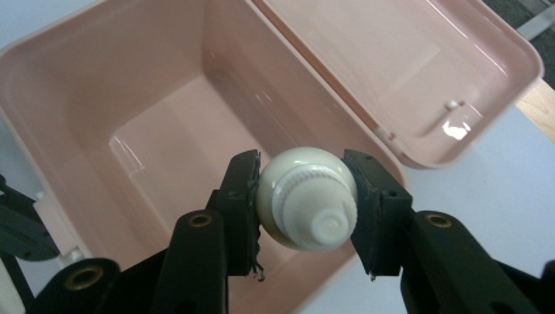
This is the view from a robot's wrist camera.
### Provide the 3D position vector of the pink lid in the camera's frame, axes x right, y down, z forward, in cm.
(12.1, -7.8, 23.2)

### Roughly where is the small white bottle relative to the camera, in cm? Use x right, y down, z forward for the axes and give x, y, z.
(0.8, 0.8, 7.8)

